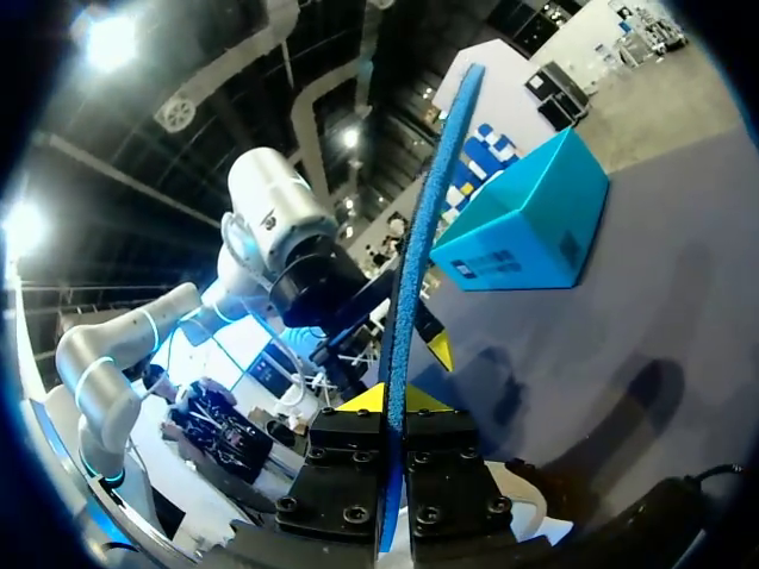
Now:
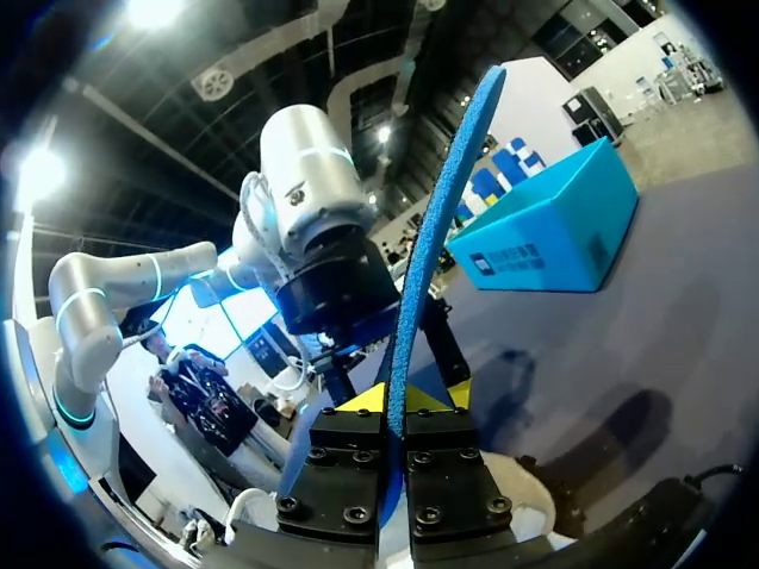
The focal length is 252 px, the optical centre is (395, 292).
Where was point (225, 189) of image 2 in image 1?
[203, 217]
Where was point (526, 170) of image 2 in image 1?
[496, 155]
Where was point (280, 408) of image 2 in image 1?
[293, 427]
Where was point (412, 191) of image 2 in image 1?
[388, 189]
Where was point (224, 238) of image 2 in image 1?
[209, 267]
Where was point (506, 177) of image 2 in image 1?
[479, 165]
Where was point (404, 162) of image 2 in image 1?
[375, 163]
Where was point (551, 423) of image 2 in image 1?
[540, 417]
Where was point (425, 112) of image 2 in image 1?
[390, 110]
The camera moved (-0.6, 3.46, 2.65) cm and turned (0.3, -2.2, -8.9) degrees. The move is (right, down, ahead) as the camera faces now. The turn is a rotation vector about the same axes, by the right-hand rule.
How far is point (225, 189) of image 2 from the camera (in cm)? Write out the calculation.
Same point in image 1: (203, 217)
Lens distortion: too large to triangulate
Depth by eye ≈ 463.7 cm
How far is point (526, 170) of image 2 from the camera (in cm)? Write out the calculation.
Same point in image 1: (496, 155)
Lens distortion: too large to triangulate
Depth by eye ≈ 299.4 cm
